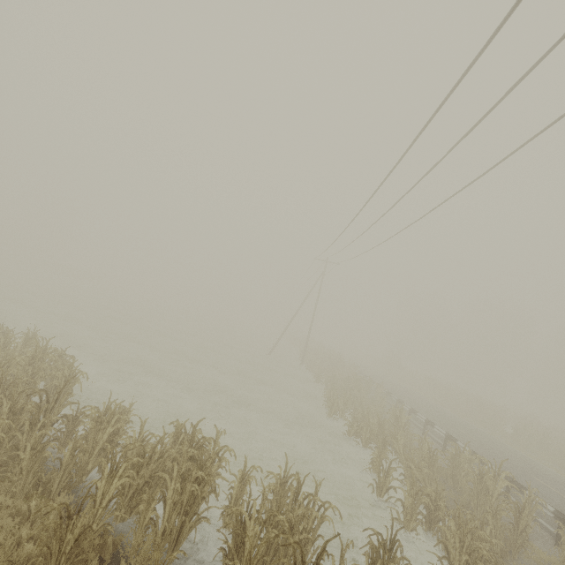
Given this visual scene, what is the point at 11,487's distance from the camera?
5.32 metres

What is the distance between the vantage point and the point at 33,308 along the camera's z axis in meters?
23.0

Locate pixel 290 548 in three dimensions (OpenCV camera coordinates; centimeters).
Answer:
(15, 522, 554)

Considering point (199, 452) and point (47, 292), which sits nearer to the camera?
point (199, 452)

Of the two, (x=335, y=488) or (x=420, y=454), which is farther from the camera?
(x=420, y=454)

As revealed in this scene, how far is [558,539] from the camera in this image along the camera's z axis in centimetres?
884

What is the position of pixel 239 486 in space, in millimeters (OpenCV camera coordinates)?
(-978, 4668, 6453)

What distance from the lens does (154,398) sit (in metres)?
13.2

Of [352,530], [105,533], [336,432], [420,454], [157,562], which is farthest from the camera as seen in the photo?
[336,432]

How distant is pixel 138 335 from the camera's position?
24422 millimetres

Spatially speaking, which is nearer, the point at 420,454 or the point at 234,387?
the point at 420,454

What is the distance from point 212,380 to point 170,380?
3.01m

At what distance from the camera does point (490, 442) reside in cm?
1859

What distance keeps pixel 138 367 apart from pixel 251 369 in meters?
10.2

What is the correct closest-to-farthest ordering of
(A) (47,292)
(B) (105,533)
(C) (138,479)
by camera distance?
(B) (105,533)
(C) (138,479)
(A) (47,292)

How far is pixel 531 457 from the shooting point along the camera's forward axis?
1869cm

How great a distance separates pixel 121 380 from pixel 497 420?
105ft

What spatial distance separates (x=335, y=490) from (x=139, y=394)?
9342 millimetres

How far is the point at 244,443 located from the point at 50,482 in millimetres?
7058
